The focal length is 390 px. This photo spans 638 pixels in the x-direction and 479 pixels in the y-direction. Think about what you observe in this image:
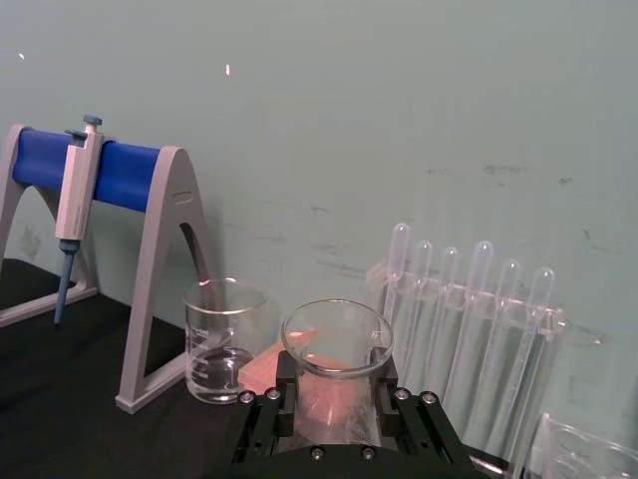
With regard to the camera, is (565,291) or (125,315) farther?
(125,315)

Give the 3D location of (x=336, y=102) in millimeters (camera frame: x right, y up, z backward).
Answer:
(20, 138, -395)

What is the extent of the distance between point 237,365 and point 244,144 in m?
0.251

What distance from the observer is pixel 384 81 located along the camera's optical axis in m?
0.368

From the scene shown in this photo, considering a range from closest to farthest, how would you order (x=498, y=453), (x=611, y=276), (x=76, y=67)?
(x=611, y=276) → (x=498, y=453) → (x=76, y=67)

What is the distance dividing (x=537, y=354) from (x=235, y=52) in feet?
1.425

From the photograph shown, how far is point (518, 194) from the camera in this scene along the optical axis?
334mm

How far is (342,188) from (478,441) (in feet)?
0.970

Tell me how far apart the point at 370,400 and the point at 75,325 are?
0.555 m

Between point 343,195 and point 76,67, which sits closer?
point 343,195

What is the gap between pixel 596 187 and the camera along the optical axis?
30.8cm

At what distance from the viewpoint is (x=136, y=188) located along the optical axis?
41.5 cm

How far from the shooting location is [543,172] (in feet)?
1.057

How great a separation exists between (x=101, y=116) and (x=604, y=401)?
2.268 feet

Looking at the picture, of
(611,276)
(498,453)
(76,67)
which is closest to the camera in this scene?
(611,276)

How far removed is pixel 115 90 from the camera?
54.4 centimetres

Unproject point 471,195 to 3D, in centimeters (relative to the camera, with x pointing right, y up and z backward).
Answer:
(13.9, 4.0, -35.3)

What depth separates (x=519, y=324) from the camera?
0.322 m

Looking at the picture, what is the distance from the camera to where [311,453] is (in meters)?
0.103

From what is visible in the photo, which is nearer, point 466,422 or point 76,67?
point 466,422

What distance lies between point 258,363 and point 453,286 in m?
0.219

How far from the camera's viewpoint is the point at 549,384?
0.358m

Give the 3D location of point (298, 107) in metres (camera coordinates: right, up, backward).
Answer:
(-0.019, 0.140, -0.416)
